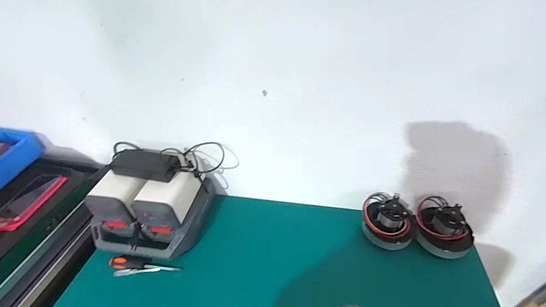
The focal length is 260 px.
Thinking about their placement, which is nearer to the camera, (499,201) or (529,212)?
(499,201)

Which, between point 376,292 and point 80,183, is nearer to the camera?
point 376,292

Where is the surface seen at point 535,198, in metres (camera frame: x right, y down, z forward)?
(0.702, 0.119, 0.695)

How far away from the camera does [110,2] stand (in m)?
0.743

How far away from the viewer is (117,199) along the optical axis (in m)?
0.644

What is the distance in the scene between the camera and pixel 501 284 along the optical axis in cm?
86.7

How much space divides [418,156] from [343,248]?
31.2 centimetres

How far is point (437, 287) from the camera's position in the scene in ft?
2.002

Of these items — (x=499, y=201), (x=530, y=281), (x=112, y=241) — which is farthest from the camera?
(x=530, y=281)

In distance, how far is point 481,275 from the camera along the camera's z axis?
59.6 centimetres

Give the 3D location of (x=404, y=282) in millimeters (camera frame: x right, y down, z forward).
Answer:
(327, 322, 646)

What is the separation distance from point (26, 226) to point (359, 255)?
854mm

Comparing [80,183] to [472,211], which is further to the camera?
[80,183]

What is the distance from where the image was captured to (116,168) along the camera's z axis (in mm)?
709

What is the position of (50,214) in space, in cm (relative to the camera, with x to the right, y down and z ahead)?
(-58.2, 16.0, 68.0)

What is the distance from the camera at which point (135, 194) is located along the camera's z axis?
66.5 cm

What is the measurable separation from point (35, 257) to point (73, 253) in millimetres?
110

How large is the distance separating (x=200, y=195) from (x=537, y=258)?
1.007 m

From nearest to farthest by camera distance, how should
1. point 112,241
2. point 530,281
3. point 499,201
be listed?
point 499,201
point 112,241
point 530,281

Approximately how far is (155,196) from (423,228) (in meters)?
0.681

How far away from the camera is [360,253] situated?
27.70 inches

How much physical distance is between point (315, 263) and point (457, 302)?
1.058 ft

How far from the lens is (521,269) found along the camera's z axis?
0.810 m
